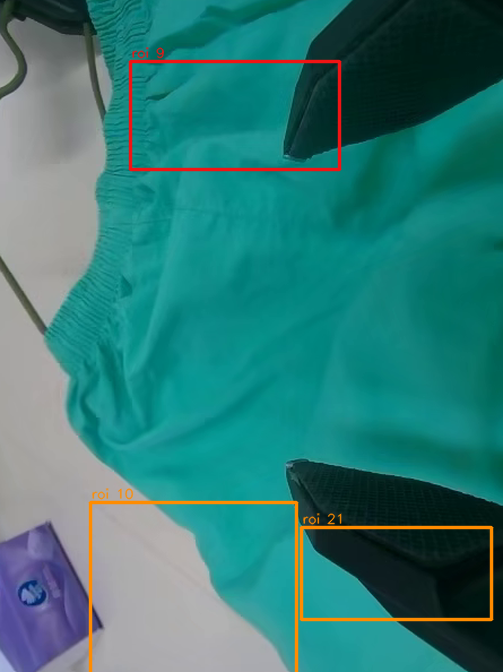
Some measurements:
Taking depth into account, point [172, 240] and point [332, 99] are 12.3 centimetres apart.
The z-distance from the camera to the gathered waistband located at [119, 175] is 22.4 centimetres.
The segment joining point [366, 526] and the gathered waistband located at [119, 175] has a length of 20.9 centimetres.
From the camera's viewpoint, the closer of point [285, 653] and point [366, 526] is point [366, 526].
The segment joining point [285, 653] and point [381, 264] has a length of 17.2 centimetres.
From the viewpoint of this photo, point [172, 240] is 19.3 centimetres away.
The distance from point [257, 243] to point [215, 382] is 6.5 centimetres.
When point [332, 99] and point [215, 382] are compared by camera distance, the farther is point [215, 382].
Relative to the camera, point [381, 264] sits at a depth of 14.2 centimetres.
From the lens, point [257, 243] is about 16.9 centimetres away.
